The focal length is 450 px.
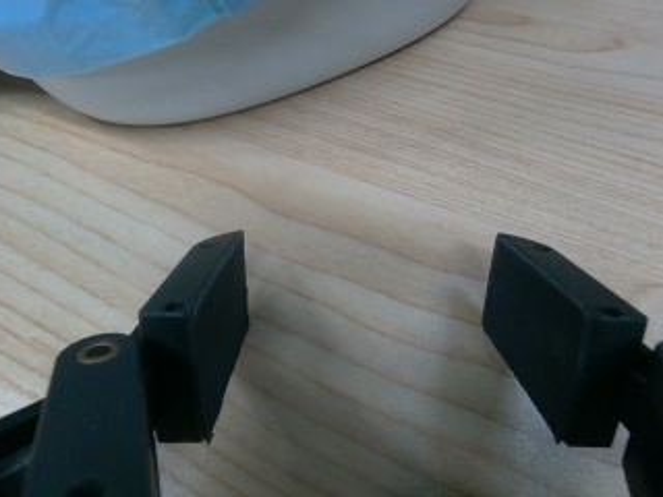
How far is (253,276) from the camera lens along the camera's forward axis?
11.4 cm

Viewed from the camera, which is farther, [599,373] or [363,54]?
[363,54]

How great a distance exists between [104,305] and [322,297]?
5.4cm

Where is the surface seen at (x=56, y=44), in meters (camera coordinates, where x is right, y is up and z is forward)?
(-0.055, 0.041, 0.088)

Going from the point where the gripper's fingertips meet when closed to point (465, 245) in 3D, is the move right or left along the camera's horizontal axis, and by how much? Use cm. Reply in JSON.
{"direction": "right", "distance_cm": 2.9}

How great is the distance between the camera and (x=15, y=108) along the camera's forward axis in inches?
5.59

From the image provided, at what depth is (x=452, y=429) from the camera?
9.7 centimetres

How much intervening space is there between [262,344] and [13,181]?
89 millimetres

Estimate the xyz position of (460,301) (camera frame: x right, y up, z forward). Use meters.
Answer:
(0.032, -0.013, 0.112)

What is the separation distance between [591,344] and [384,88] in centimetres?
10.9

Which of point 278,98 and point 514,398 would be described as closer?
point 514,398

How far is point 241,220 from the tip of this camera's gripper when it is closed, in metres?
0.036

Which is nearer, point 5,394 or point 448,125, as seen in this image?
point 5,394

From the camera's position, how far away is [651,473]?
62 mm

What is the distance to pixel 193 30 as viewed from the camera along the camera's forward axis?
8.7 centimetres

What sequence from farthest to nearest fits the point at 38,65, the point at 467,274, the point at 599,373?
the point at 467,274, the point at 38,65, the point at 599,373

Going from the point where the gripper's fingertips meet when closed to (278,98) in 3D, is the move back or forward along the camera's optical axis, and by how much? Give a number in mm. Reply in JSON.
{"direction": "forward", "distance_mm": 26}

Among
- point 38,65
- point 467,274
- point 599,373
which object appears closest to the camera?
point 599,373

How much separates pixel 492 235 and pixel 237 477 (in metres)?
0.086

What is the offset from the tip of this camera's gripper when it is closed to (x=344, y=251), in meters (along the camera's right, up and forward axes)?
(-0.003, 0.006, 0.006)

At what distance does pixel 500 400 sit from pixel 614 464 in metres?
0.025

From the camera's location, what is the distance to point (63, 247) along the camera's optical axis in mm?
117

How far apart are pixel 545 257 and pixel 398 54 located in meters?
0.104

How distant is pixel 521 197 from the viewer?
0.418 feet

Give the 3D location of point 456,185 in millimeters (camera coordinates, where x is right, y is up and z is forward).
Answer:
(36, 18, 129)

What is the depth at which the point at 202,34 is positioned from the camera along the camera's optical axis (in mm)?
102

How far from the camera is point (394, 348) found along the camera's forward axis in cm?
10.6
